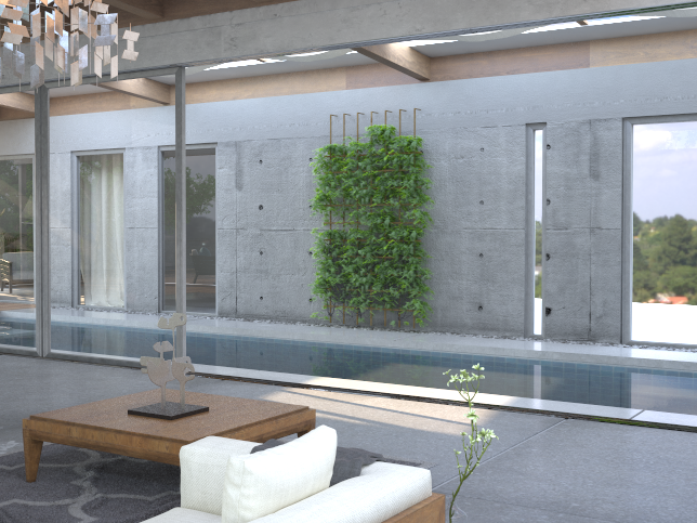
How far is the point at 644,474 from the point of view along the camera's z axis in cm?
519

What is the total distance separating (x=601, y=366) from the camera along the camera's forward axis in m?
9.56

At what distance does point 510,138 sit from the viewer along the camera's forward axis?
1128 centimetres

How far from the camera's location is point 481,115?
451 inches

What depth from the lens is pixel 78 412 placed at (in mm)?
4933

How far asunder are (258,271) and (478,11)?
22.8ft

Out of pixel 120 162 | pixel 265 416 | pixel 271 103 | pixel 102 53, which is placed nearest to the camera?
pixel 102 53

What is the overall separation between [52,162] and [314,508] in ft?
24.2

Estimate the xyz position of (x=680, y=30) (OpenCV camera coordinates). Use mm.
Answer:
(3522, -2454, 10382)

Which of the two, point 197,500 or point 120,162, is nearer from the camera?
point 197,500

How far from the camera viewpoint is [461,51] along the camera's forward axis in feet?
37.8

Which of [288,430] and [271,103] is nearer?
[288,430]

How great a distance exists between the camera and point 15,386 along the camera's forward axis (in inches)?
306

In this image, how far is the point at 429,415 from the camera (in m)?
6.73

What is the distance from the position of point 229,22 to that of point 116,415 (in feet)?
13.7

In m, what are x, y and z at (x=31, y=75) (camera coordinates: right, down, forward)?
(-1.39, -0.82, 4.14)

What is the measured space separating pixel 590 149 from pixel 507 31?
1.71 m

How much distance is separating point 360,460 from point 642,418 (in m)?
4.06

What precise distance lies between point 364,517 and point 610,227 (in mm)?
8462

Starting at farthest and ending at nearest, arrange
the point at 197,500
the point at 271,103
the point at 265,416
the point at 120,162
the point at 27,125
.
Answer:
the point at 271,103, the point at 27,125, the point at 120,162, the point at 265,416, the point at 197,500

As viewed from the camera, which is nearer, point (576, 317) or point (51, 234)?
point (51, 234)

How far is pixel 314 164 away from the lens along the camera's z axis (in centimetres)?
1235

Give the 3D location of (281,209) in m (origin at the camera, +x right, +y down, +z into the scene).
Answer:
(-0.90, -0.70, 12.95)
